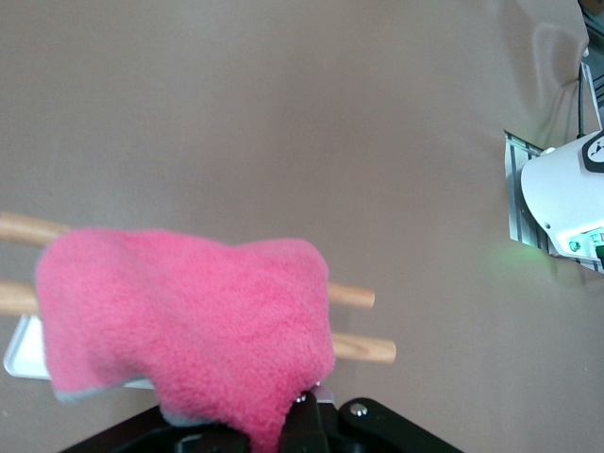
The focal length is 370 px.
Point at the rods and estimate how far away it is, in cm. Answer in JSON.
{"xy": [364, 350], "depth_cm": 22.2}
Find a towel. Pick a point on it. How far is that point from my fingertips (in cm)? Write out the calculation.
Where the fingertips would meet: at (282, 368), depth: about 16.4 cm
Towel: at (188, 311), depth: about 14.2 cm
Ahead = object depth - fingertip depth = 14.2 - 16.4 = -2.2 cm
Right of the fingertips: about -3.5 cm
Down from the fingertips: about -3.1 cm
Total distance = sqrt(ahead^2 + right^2 + down^2) = sqrt((-2.2)^2 + (-3.5)^2 + (-3.1)^2) = 5.2 cm
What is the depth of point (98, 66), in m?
0.364
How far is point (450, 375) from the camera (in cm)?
39.0
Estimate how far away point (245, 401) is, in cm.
11.5
